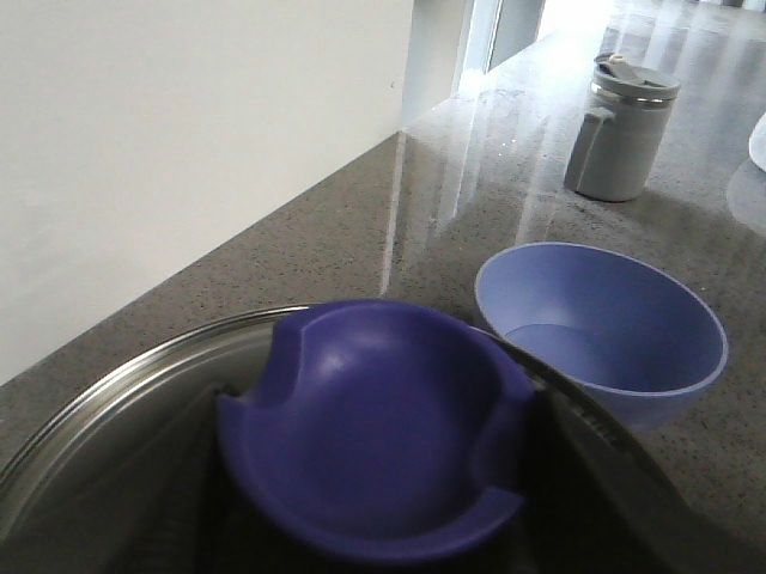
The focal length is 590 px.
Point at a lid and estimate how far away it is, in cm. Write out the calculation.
Location: (634, 81)
Edges: (597, 64), (673, 98)
Apparent size = √((673 - 597)² + (98 - 64)²) = 83 px
Real size ≈ 8.4 cm
Distance = focal length · real size / apparent size = 590 · 8.4 / 83 = 59.7 cm
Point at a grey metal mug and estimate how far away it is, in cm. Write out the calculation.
Location: (622, 126)
Edges: (604, 201), (639, 65)
Apparent size = √((639 - 604)² + (201 - 65)²) = 140 px
Real size ≈ 14.4 cm
Distance = focal length · real size / apparent size = 590 · 14.4 / 140 = 60.7 cm
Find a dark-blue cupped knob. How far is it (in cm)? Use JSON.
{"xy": [372, 419], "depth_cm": 11.5}
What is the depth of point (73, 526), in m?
0.067
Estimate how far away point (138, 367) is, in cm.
17.8
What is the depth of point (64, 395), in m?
0.346
